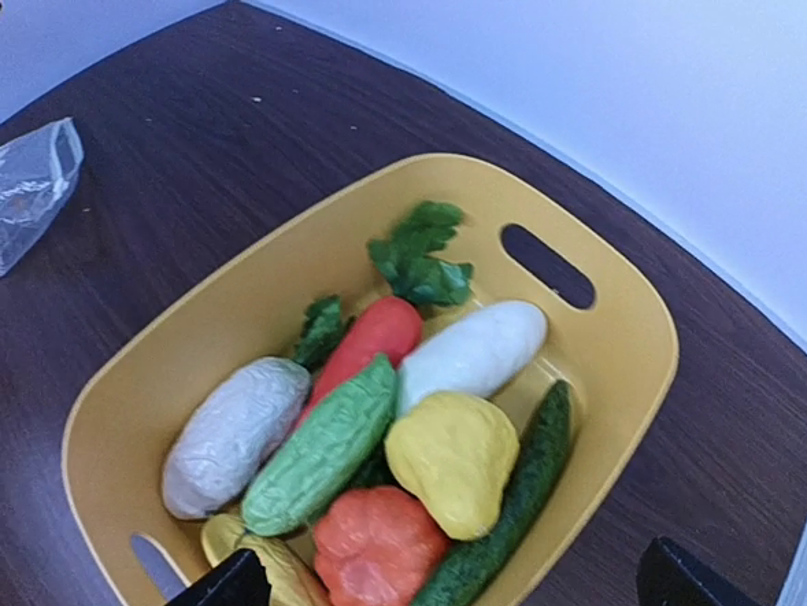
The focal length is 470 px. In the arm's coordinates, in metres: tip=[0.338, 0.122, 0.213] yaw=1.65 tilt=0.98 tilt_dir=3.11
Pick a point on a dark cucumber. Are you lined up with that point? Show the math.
Dark cucumber: pixel (470, 565)
Where the gripper would land if lowered straight down: (412, 581)
Error right in the picture ≈ 0.027 m
Error up in the picture ≈ 0.008 m
Picture right, in the arm's axes = (cos(yaw), sin(yaw)) = (cos(1.65), sin(1.65)) = (-0.079, 0.997)
Picture up, in the arm's axes = (-sin(yaw), cos(yaw)) = (-0.997, -0.079)
Move = error right × picture right + error up × picture up = 0.027 × (-0.079, 0.997) + 0.008 × (-0.997, -0.079) = (-0.010, 0.026) m
Goal = tip + move = (0.338, 0.122) + (-0.010, 0.026) = (0.328, 0.148) m
Length of the move = √((-0.010)² + 0.026²) = 0.028 m
Lined up (within 0.02 m)? 0.028 ≥ 0.02, so no
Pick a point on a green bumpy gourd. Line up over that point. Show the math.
Green bumpy gourd: pixel (306, 473)
Where the gripper would land if lowered straight down: (412, 581)
Error right in the picture ≈ -0.056 m
Error up in the picture ≈ 0.054 m
Picture right, in the arm's axes = (cos(yaw), sin(yaw)) = (cos(1.65), sin(1.65)) = (-0.079, 0.997)
Picture up, in the arm's axes = (-sin(yaw), cos(yaw)) = (-0.997, -0.079)
Move = error right × picture right + error up × picture up = -0.056 × (-0.079, 0.997) + 0.054 × (-0.997, -0.079) = (-0.049, -0.060) m
Goal = tip + move = (0.338, 0.122) + (-0.049, -0.060) = (0.289, 0.062) m
Length of the move = √((-0.049)² + (-0.060)²) = 0.077 m
Lined up to begin with (within 0.02 m)? 0.077 ≥ 0.02, so no
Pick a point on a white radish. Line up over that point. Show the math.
White radish: pixel (485, 348)
Where the gripper would land if lowered straight down: (412, 581)
Error right in the picture ≈ 0.044 m
Error up in the picture ≈ 0.137 m
Picture right, in the arm's axes = (cos(yaw), sin(yaw)) = (cos(1.65), sin(1.65)) = (-0.079, 0.997)
Picture up, in the arm's axes = (-sin(yaw), cos(yaw)) = (-0.997, -0.079)
Move = error right × picture right + error up × picture up = 0.044 × (-0.079, 0.997) + 0.137 × (-0.997, -0.079) = (-0.140, 0.033) m
Goal = tip + move = (0.338, 0.122) + (-0.140, 0.033) = (0.198, 0.155) m
Length of the move = √((-0.140)² + 0.033²) = 0.144 m
Lined up to begin with (within 0.02 m)? 0.144 ≥ 0.02, so no
